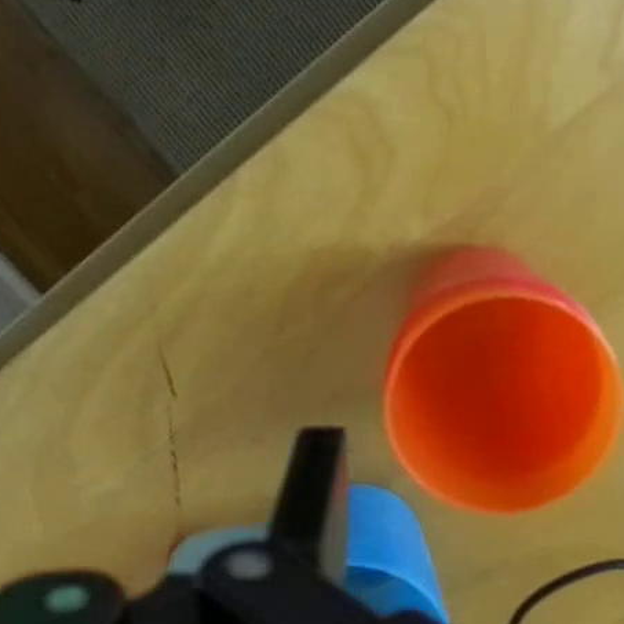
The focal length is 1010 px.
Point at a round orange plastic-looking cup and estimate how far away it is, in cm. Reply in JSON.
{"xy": [503, 379], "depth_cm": 40.3}
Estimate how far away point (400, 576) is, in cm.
37.4
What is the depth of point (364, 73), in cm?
38.4
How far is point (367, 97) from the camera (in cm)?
38.7
